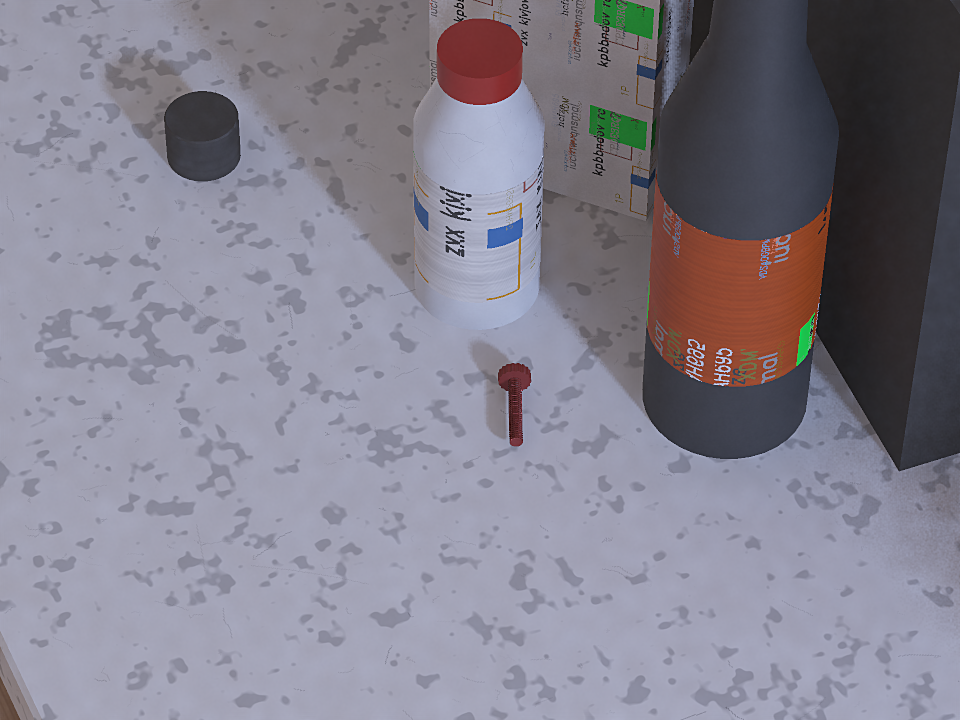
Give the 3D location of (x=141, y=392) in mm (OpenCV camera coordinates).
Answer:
(-123, 12, 1310)

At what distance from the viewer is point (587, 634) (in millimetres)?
1240

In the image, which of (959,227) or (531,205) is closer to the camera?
(959,227)

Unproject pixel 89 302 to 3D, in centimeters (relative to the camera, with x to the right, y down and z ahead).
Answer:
(-14.5, -2.1, 133.8)

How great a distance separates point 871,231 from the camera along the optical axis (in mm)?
1249

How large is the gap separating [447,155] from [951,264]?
18.3cm

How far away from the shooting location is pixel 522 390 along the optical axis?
1.310 metres

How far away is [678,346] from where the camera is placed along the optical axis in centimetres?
125.7

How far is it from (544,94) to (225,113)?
4.93 inches

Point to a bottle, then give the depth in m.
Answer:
(478,181), 1.271 m

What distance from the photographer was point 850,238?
4.168 ft

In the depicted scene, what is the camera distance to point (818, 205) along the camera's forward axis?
3.963 feet

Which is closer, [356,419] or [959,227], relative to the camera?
[959,227]

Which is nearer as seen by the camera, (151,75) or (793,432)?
(793,432)

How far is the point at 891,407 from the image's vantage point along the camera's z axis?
1278 mm

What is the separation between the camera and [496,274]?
1.309 m

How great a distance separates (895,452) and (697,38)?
187 mm

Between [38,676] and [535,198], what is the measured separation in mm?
247
